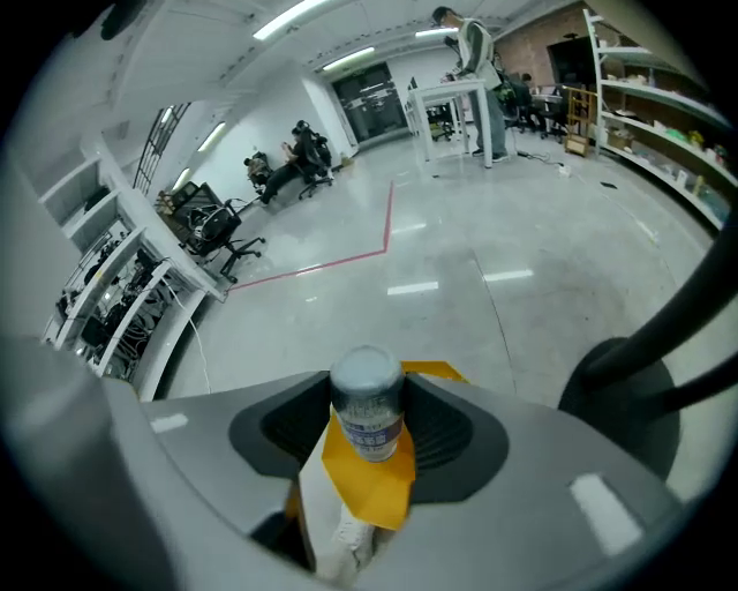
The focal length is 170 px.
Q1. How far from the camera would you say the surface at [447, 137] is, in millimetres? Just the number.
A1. 2465

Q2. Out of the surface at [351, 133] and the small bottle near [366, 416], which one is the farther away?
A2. surface at [351, 133]

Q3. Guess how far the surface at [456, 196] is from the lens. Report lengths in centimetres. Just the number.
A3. 101.5

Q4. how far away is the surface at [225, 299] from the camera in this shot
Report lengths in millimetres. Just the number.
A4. 1320

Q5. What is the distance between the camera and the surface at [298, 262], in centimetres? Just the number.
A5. 117.6

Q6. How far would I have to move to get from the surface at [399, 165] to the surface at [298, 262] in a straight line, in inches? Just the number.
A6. 75.6

